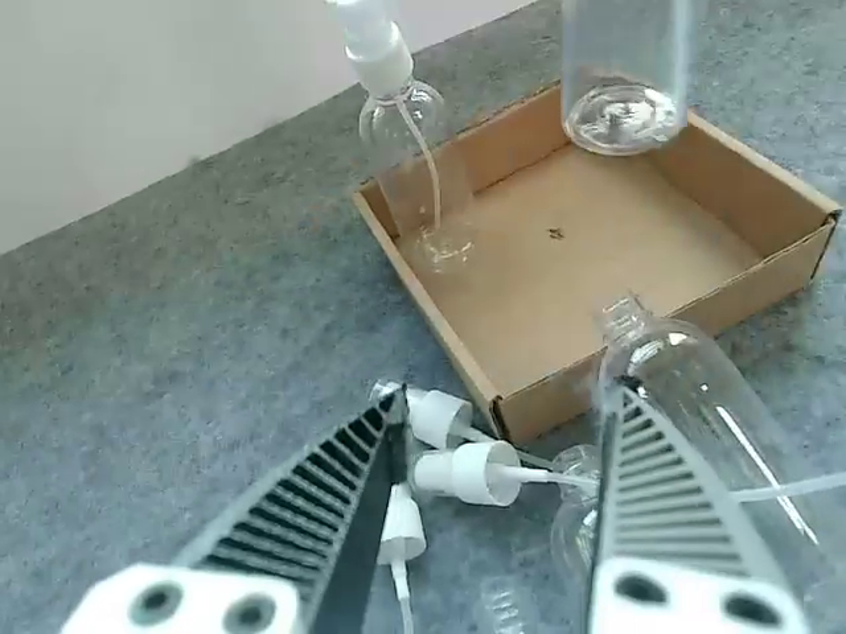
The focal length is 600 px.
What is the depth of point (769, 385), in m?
0.23
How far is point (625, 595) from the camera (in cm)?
7.4
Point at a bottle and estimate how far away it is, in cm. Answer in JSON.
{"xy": [403, 122], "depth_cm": 24.9}
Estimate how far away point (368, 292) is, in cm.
32.2
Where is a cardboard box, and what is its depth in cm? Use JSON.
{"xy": [697, 225], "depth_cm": 28.7}
